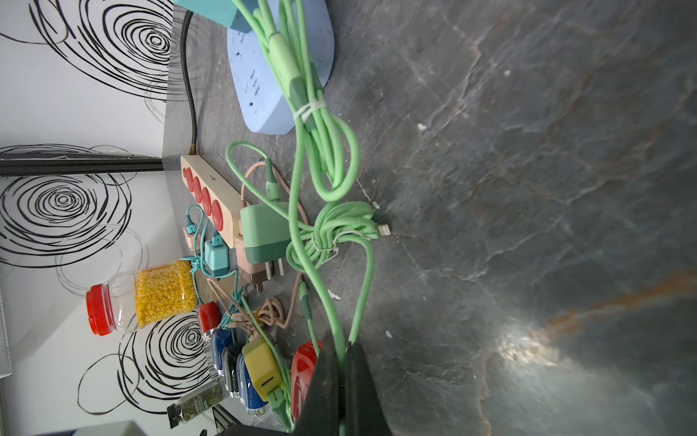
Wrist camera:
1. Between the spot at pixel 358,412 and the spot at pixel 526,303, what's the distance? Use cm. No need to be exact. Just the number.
8
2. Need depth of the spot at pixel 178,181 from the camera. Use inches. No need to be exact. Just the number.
25
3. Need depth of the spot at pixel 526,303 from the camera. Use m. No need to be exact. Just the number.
0.10
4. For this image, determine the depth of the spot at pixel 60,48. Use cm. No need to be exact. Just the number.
48
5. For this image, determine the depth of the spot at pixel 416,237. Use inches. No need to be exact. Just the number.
5
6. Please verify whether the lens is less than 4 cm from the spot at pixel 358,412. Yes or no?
No.
